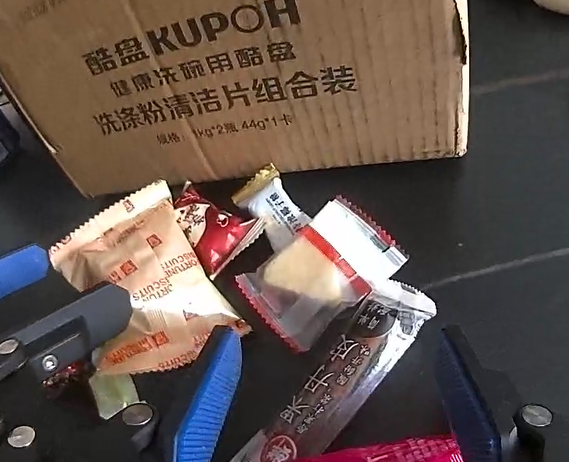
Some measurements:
For this image, determine the depth of the spot at pixel (173, 45).
=> 0.158 meters
For this image, determine the depth of the spot at pixel (357, 102).
=> 0.169 meters
For this image, determine the depth of the spot at pixel (514, 285).
=> 0.147 meters
For this image, determine the depth of the spot at pixel (316, 291).
=> 0.162 meters
For this image, determine the depth of the spot at pixel (358, 226).
=> 0.176 meters
For this image, determine the depth of the spot at pixel (127, 310).
=> 0.133 meters
